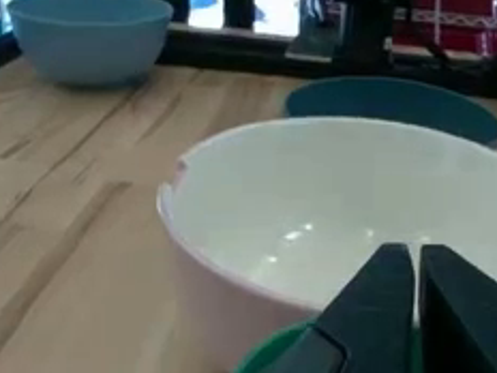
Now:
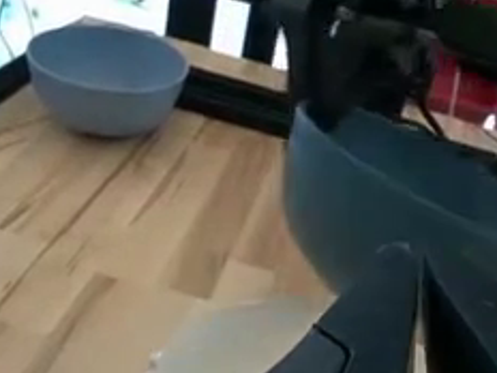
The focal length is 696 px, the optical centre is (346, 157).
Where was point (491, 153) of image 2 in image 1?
[487, 59]
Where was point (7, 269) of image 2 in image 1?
[15, 185]
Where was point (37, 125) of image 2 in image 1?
[27, 87]
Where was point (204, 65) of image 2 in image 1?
[187, 29]
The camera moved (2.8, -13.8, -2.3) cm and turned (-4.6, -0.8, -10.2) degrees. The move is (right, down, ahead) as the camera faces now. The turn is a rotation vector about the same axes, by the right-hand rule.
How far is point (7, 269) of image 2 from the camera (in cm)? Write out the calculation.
Same point in image 1: (15, 185)
Lens distortion: small
Without the rotation = (15, 185) rotated by (4.6, 0.8, 10.2) degrees = (31, 71)
Shift in y = 71 - 269 = -198 px
Pixels from centre = 71 - 157 = -86 px
Depth = (focal length * move down - pixels from centre * move ahead) / shift = (696 * (-13.8) - (-86) * (-2.3)) / (-198) = (-9604.8 - 197.8) / (-198) = -9802.6 / (-198) = 49.5 cm
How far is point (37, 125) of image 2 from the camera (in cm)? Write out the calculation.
Same point in image 1: (27, 87)
Lens distortion: small
Without the rotation = (27, 87) rotated by (4.6, 0.8, 10.2) degrees = (57, -24)
Shift in y = -24 - 125 = -149 px
Pixels from centre = -24 - 157 = -181 px
Depth = (focal length * move down - pixels from centre * move ahead) / shift = (696 * (-13.8) - (-181) * (-2.3)) / (-149) = (-9604.8 - 416.3) / (-149) = -10021.1 / (-149) = 67.3 cm
